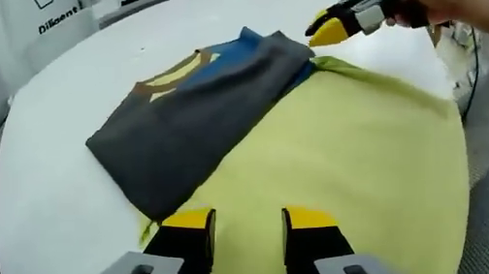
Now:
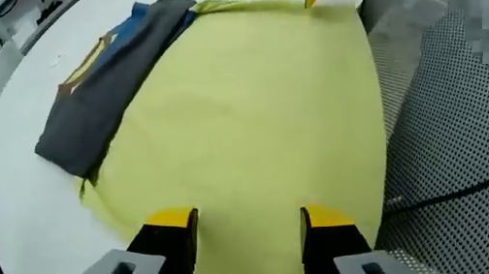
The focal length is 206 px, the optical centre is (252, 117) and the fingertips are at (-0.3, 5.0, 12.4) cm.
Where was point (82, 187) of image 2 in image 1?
[147, 229]
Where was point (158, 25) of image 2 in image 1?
[275, 65]
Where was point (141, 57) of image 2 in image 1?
[251, 96]
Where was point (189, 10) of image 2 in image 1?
[309, 60]
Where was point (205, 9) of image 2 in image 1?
[325, 65]
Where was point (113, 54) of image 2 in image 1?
[215, 78]
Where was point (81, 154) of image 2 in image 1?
[153, 185]
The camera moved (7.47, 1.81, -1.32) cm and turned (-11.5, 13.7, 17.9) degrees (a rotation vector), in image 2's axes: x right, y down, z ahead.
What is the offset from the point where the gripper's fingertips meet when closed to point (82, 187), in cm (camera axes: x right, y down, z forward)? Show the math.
Same point in image 1: (147, 229)
Lens distortion: too large to triangulate
Estimated depth: about 13.4 cm
Right of the camera: about -15.6 cm
Down from the camera: about 6.4 cm
Offset = (right, down, depth) - fingertips = (-15.6, 6.4, 13.4) - (-0.3, 5.0, 12.4) = (-15.3, 1.4, 1.0) cm
Is that point where the fingertips would close? no
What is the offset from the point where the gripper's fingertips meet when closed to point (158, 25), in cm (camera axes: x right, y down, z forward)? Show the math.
Same point in image 1: (275, 65)
Lens distortion: too large to triangulate
Estimated depth: about 25.8 cm
Right of the camera: about -13.7 cm
Down from the camera: about -13.5 cm
Offset = (right, down, depth) - fingertips = (-13.7, -13.5, 25.8) - (-0.3, 5.0, 12.4) = (-13.4, -18.5, 13.4) cm
Is that point where the fingertips would close? no
